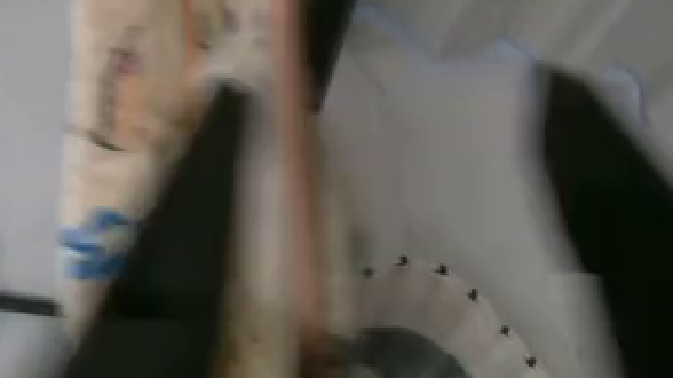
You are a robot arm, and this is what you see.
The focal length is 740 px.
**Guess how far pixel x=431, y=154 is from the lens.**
It's 118.1 centimeters away.

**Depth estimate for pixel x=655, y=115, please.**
Looks like 128.4 centimeters.

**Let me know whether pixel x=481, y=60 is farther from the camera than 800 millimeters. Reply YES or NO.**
YES

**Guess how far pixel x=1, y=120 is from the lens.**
Roughly 109.6 centimeters.

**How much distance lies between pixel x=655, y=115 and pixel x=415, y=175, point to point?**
Around 46.4 centimeters.

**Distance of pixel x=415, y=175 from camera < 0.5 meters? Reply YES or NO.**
NO

